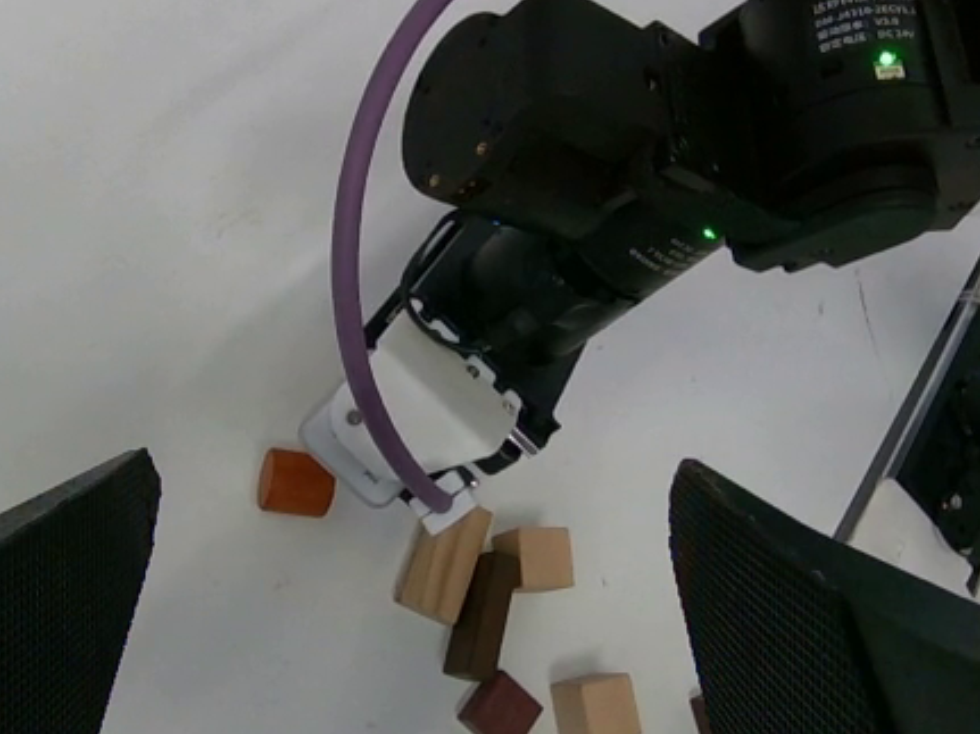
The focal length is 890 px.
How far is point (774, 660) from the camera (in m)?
0.099
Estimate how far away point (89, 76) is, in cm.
44.8
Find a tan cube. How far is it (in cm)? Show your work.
Pixel: (594, 707)
Edge pixels: (555, 719), (635, 702)
Span in pixels = √((635 − 555)² + (719 − 702)²) = 82 px
True span ≈ 4.1 cm
Depth = focal length × true span / span in pixels = 890 × 4.1 / 82 = 44.5 cm
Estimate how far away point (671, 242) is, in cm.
29.4
